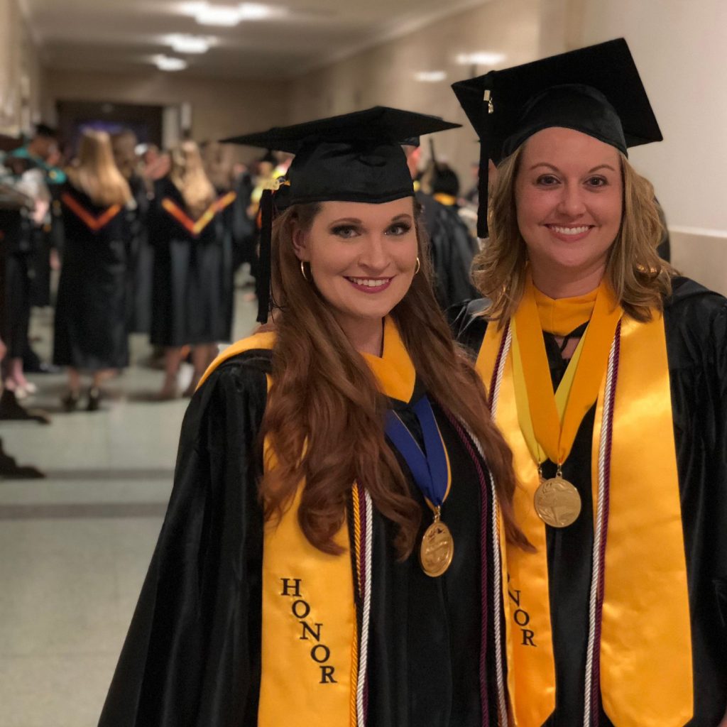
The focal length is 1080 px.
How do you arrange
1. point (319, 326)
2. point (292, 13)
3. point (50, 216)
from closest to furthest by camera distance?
1. point (319, 326)
2. point (50, 216)
3. point (292, 13)

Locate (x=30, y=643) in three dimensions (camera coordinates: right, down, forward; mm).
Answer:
(-1216, 1022, 3924)

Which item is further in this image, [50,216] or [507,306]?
[50,216]

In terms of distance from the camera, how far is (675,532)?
79.8 inches

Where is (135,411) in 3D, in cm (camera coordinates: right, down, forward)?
(-167, 35, 786)

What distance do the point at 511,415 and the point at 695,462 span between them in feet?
1.19

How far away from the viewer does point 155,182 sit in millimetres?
8164

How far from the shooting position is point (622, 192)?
2146 millimetres

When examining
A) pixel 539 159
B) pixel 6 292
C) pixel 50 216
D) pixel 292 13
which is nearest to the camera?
pixel 539 159

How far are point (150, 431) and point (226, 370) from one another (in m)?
5.62

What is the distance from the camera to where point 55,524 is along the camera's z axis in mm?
5285

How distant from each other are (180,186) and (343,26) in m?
7.84

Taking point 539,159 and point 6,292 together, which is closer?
point 539,159

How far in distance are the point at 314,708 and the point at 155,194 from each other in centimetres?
682

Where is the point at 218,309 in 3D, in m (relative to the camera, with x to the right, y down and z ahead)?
(-1.16, -0.43, 8.61)

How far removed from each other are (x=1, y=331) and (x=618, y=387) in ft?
16.8

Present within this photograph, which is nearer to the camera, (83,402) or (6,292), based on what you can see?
(6,292)

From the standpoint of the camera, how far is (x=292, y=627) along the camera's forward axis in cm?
177

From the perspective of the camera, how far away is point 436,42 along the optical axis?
509 inches

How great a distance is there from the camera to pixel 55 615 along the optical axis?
13.7 ft

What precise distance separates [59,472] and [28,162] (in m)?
3.08

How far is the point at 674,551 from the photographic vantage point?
6.63 feet

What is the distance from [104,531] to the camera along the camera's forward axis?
5.21 metres
